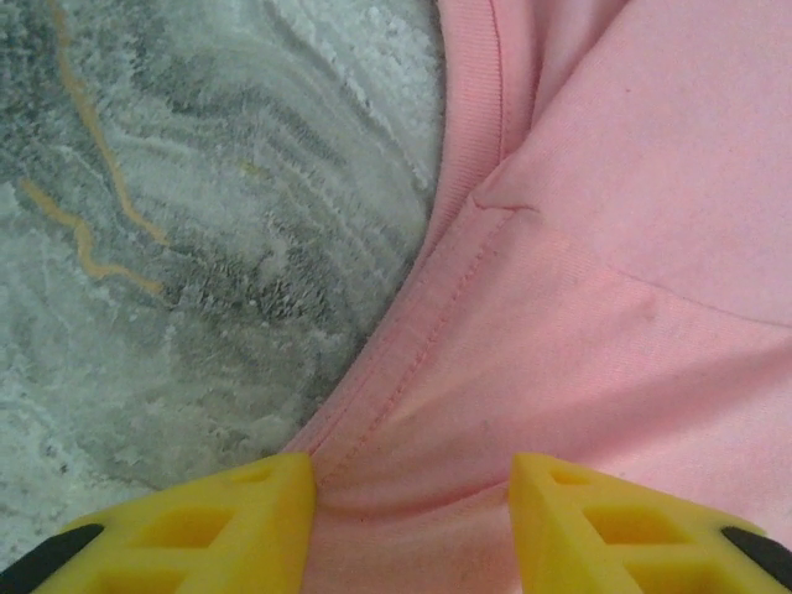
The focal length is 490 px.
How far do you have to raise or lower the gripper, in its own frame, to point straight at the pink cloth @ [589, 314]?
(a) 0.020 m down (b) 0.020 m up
b

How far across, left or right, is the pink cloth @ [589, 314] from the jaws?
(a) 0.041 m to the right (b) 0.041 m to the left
a

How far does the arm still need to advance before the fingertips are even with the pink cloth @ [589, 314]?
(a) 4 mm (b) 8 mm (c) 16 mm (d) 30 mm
d

